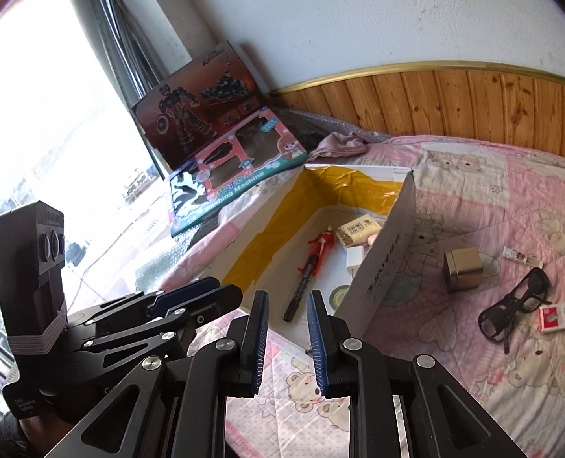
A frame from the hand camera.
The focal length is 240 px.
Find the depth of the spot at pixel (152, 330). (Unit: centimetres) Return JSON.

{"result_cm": 10.6}

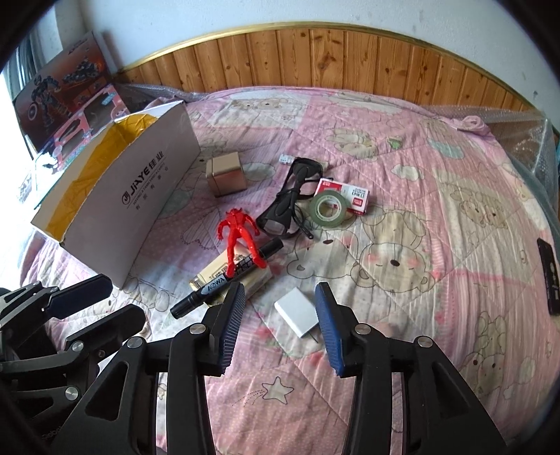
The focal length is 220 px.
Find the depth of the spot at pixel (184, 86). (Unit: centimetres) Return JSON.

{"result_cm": 59.3}

